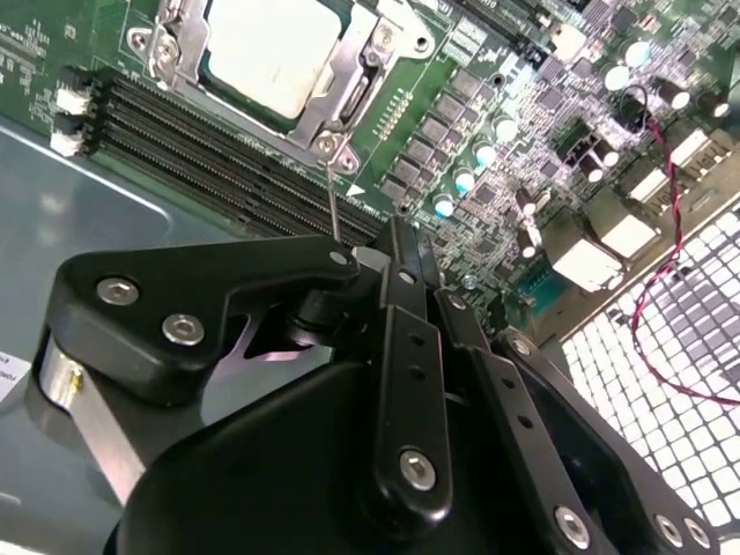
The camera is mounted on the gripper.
The real-world distance between the surface at (x=493, y=427) and the surface at (x=31, y=187) is approximately 8 in.
In this image, the surface at (x=41, y=74) is behind the surface at (x=179, y=374) by roughly 5 in.
Measured from the camera, the surface at (x=154, y=162) is 8 in away.
The range from the camera to the surface at (x=31, y=187) is 7 in.
Measured point to point, the surface at (x=154, y=162) and the surface at (x=452, y=46) are 5 in apart.
